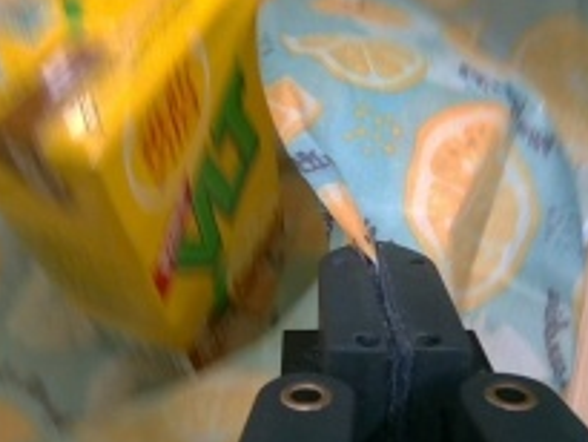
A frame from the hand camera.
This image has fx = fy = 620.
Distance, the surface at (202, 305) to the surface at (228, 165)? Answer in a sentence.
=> It's about 4.1 centimetres.
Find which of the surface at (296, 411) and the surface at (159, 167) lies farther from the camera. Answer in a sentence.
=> That's the surface at (159, 167).
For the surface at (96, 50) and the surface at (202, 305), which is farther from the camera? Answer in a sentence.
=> I'd go with the surface at (202, 305).
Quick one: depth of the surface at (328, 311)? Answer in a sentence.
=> It's 9.0 centimetres away.
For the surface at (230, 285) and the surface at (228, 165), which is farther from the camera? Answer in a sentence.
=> The surface at (230, 285) is the more distant one.
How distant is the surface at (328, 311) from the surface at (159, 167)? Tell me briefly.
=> Around 4.3 centimetres, point to point.
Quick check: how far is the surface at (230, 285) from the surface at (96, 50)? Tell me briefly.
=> Best guess: 8.2 centimetres.
